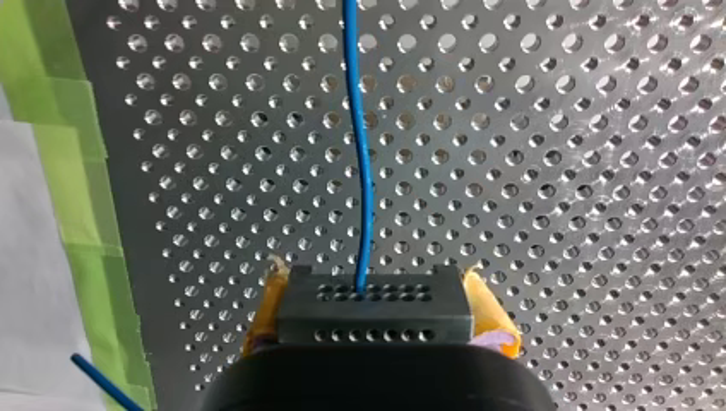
Behind pixel (x=415, y=221), at a greater camera distance, sits pixel (x=146, y=370), by 8.0 centimetres.
The distance between the lens and pixel (x=697, y=137) is 27.1 centimetres.
The camera is separated from pixel (x=410, y=132) by 28.1 centimetres.
